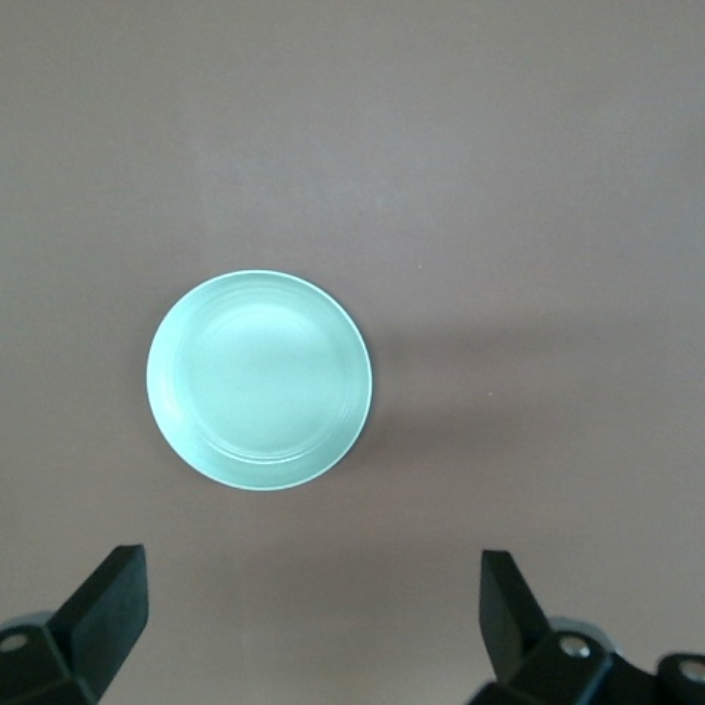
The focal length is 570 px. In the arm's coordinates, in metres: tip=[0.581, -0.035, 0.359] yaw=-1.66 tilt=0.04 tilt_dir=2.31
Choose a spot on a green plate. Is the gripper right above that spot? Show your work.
Green plate: at (260, 379)
Spot straight below the gripper: (349, 366)
Offset right in the image ≈ -0.082 m
Offset up in the image ≈ -0.013 m
Image right, in the arm's axes = (cos(yaw), sin(yaw)) = (cos(-1.66), sin(-1.66)) = (-0.089, -0.996)
Image up, in the arm's axes = (-sin(yaw), cos(yaw)) = (0.996, -0.089)
Move = offset right × image right + offset up × image up = -0.082 × (-0.089, -0.996) + (-0.013) × (0.996, -0.089) = (-0.006, 0.083) m
Target = tip + move = (0.581, -0.035) + (-0.006, 0.083) = (0.575, 0.048) m
Length of the move = √((-0.006)² + 0.083²) = 0.083 m
Lined up (within 0.02 m)? 0.083 ≥ 0.02, so no
